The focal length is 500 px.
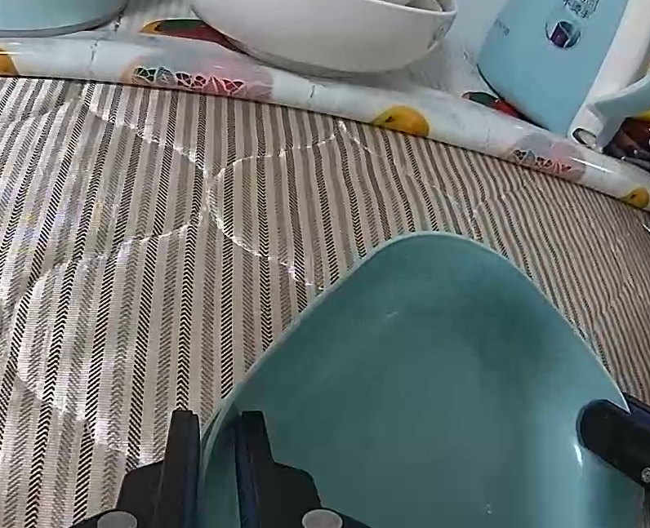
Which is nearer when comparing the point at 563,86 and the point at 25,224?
the point at 25,224

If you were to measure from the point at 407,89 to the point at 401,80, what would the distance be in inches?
0.75

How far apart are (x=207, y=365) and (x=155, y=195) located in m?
0.086

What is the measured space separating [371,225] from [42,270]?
156mm

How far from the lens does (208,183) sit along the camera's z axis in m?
0.233

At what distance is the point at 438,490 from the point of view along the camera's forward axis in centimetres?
15.0

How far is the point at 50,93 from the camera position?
0.236m

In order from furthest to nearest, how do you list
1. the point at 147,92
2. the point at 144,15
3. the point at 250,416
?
1. the point at 144,15
2. the point at 147,92
3. the point at 250,416

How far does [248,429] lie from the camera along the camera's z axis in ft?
0.345

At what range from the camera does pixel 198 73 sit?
0.837 feet

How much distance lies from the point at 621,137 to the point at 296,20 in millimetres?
369

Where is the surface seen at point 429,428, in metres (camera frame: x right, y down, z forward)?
(0.036, 0.053, 0.157)

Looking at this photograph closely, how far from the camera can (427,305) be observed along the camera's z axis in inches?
6.63

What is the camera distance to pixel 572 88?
1.156 feet

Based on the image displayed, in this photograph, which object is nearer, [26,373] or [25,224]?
[26,373]

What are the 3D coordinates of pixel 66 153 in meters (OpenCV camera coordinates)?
(-0.121, -0.056, 0.213)

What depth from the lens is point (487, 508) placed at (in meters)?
0.154

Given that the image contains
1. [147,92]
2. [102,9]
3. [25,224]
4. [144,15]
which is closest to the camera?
[25,224]

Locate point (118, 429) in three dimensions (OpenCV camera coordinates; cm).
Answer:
(-6.8, 5.6, 15.2)

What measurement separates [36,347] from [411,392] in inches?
5.22

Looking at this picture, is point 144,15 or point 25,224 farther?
point 144,15

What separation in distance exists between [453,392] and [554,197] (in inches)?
9.41

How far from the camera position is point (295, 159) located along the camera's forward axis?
0.261 meters
